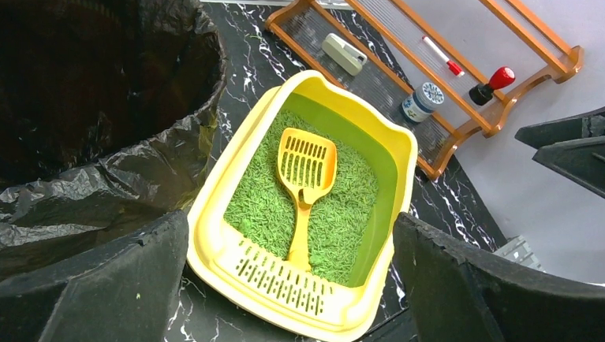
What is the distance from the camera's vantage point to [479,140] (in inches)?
32.06

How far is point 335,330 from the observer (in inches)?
16.09

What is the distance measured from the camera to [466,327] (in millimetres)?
87

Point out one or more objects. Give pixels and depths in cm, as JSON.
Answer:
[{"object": "tray", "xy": [282, 283], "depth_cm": 41.3}]

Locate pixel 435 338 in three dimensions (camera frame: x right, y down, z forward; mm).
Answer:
(41, 52, 106)

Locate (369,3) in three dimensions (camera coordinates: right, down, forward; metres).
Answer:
(0.132, -0.330, 0.677)

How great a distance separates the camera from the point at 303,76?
49.7 centimetres

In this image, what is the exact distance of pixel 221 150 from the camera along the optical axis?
1.846ft

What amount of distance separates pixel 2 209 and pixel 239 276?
0.270 m

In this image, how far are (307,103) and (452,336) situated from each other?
523 mm

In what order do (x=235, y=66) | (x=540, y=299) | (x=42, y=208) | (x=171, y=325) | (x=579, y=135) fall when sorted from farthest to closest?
1. (x=235, y=66)
2. (x=171, y=325)
3. (x=579, y=135)
4. (x=42, y=208)
5. (x=540, y=299)

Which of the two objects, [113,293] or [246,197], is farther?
[246,197]

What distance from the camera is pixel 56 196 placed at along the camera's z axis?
16.3cm

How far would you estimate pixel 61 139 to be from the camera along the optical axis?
0.412m

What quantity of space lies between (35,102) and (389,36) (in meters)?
0.562

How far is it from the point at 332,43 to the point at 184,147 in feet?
2.051

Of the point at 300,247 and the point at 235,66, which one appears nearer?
the point at 300,247

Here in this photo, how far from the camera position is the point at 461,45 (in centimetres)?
79.0
